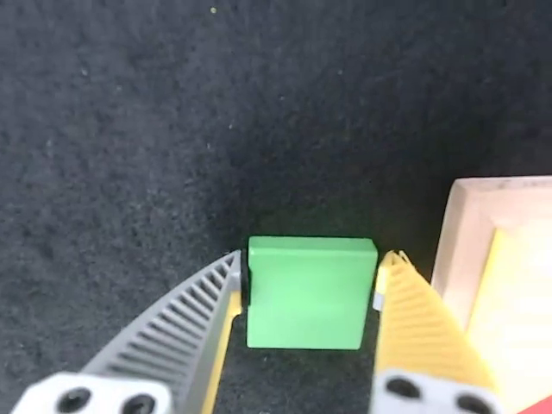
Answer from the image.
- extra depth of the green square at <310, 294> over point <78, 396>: 3.8 centimeters
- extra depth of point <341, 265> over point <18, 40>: 2.5 centimeters
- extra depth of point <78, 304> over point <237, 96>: 2.7 centimeters
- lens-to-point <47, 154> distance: 9.3 centimeters
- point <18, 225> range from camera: 10.2 centimeters
